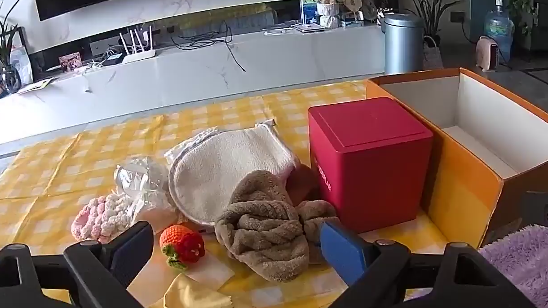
gripper aperture needed for the crocheted strawberry at (183, 247)? Answer in a sentence.
Answer: That'd be about 1.8in.
Checking: how far is the brown towel at (264, 228) from my camera right now? Tell me briefly.
Answer: Looks like 13.1in.
How far into the scene is the crocheted strawberry at (183, 247), counting from the camera? Tell me briefly.
Answer: Estimated at 13.7in.
